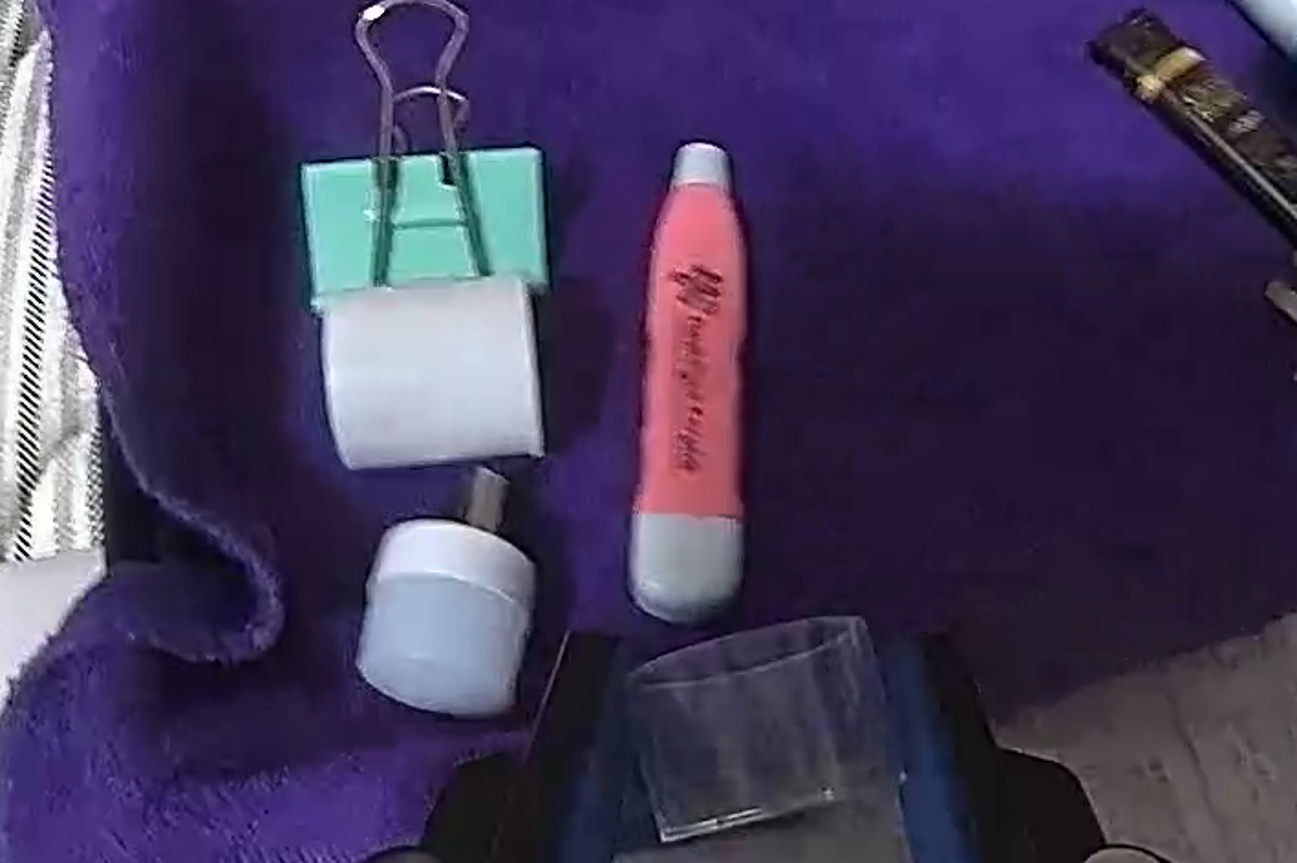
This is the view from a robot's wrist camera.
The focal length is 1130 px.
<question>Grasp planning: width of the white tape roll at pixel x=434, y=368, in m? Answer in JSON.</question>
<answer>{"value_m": 0.032}</answer>
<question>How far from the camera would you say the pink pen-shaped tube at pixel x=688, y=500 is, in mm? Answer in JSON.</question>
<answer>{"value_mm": 170}</answer>
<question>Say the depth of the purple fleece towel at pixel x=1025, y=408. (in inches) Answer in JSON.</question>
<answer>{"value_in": 8.0}</answer>
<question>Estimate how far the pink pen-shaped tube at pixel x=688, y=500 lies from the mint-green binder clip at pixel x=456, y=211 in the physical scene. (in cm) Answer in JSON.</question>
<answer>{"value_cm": 6.4}</answer>
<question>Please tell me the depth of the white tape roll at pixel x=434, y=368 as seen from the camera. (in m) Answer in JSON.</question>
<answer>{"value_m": 0.159}</answer>
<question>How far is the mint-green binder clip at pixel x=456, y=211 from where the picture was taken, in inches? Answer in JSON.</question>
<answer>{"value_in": 7.3}</answer>
